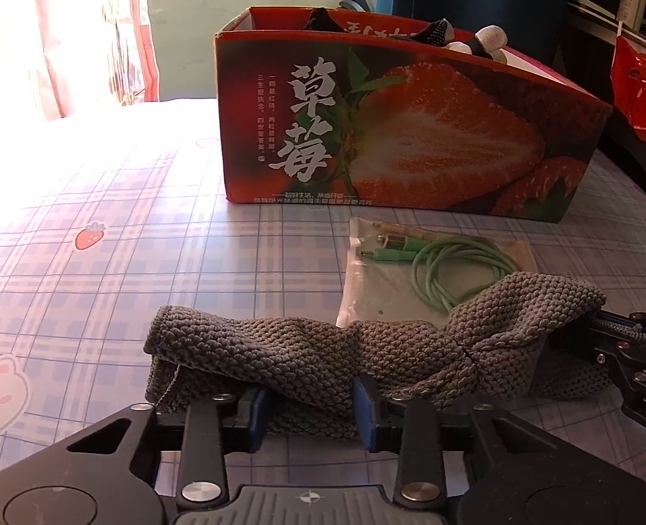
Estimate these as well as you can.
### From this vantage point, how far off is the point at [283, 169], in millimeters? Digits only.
256

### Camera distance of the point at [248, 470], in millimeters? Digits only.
146

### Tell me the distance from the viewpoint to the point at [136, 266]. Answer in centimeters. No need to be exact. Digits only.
23

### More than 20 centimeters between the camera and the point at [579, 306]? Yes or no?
no

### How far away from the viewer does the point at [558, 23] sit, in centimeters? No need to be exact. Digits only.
39

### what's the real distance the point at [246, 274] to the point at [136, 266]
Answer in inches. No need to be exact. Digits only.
3

